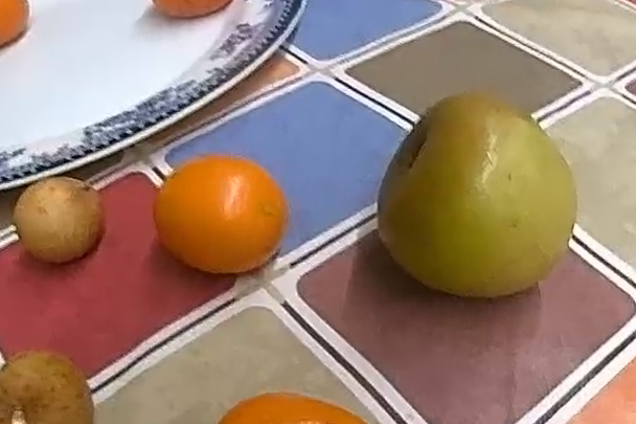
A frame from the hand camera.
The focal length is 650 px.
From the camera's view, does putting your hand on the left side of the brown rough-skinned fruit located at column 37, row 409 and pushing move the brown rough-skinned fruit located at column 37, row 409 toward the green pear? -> yes
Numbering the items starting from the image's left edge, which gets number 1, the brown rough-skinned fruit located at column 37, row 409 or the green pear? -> the brown rough-skinned fruit
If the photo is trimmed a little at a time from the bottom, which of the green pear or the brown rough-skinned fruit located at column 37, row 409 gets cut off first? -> the brown rough-skinned fruit
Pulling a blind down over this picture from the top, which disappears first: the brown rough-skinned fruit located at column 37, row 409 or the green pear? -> the green pear
